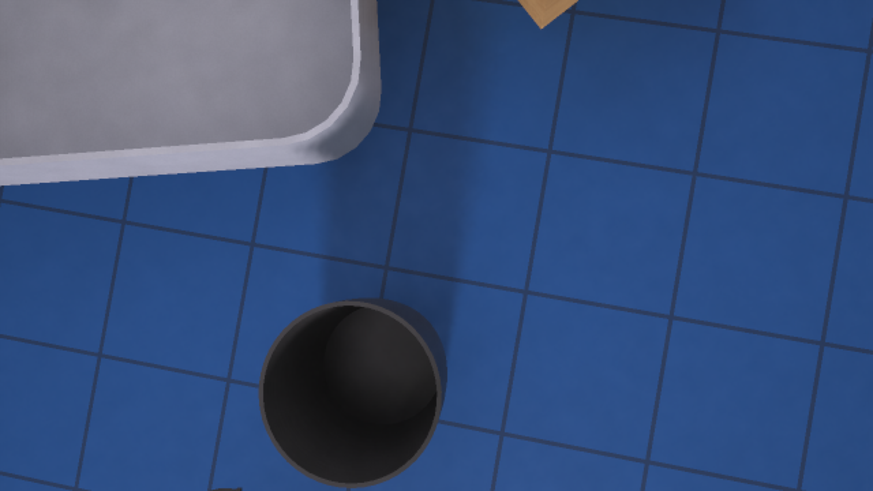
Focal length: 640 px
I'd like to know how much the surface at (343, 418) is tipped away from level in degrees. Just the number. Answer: 82
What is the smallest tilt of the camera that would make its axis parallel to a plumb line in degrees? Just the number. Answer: 5
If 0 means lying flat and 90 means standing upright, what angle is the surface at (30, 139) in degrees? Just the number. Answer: 0
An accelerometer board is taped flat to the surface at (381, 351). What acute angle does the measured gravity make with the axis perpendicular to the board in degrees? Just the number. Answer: 0
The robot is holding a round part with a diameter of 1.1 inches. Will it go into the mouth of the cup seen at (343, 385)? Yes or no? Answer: yes
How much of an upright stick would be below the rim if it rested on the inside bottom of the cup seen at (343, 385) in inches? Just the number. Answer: 2.4
